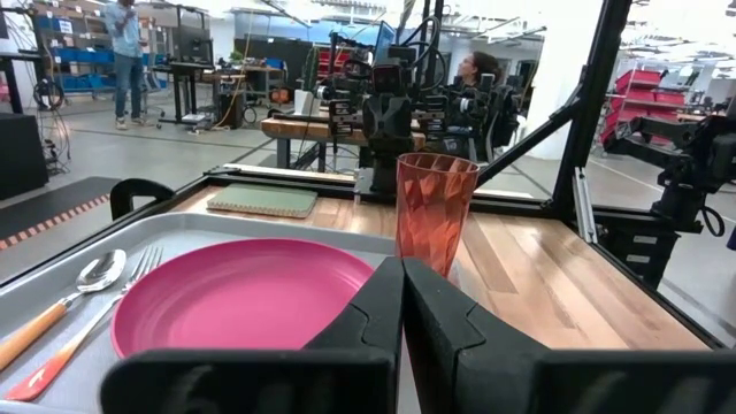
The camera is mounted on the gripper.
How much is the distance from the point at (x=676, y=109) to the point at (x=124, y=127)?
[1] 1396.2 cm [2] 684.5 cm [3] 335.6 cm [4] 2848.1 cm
[2] 684.5 cm
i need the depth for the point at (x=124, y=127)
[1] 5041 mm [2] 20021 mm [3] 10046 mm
[1] 5041 mm
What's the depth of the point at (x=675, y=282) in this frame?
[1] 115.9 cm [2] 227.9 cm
[2] 227.9 cm
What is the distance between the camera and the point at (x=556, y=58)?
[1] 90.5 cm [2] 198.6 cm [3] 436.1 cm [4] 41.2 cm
[3] 436.1 cm
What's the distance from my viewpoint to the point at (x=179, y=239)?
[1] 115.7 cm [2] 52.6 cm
[2] 52.6 cm
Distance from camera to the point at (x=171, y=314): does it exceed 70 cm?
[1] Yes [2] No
[2] No
